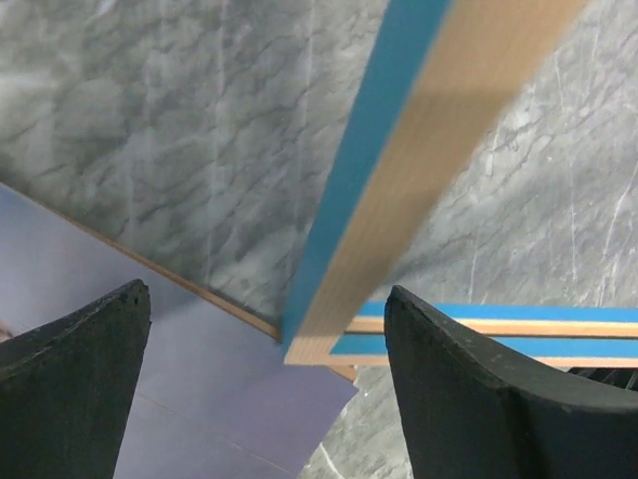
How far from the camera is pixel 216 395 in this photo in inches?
7.33

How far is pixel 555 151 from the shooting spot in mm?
271

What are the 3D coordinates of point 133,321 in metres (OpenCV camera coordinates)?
(-0.052, 0.023, 0.128)

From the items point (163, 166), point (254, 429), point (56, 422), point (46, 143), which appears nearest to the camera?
point (56, 422)

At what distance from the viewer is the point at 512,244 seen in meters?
0.274

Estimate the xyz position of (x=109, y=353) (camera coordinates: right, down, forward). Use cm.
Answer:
(-5.1, 2.8, 11.0)

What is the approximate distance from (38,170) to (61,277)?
3.4cm

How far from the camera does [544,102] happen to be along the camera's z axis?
253 millimetres

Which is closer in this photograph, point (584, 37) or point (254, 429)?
point (254, 429)

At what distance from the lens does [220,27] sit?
0.148m

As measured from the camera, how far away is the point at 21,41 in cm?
11.9

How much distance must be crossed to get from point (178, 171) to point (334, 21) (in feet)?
0.261

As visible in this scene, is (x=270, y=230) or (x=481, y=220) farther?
(x=481, y=220)

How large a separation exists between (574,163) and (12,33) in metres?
0.287

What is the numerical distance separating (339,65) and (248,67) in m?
0.038

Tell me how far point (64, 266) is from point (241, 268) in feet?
0.204

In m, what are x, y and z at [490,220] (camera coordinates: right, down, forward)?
(0.091, -0.010, 0.256)

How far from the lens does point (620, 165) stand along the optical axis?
0.317 meters

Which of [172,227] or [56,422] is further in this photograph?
[172,227]

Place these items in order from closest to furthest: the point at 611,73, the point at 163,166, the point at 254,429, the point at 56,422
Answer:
the point at 56,422
the point at 163,166
the point at 254,429
the point at 611,73

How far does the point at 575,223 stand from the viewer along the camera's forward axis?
306mm

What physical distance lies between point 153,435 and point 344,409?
0.320 feet

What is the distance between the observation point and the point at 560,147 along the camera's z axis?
0.273 metres
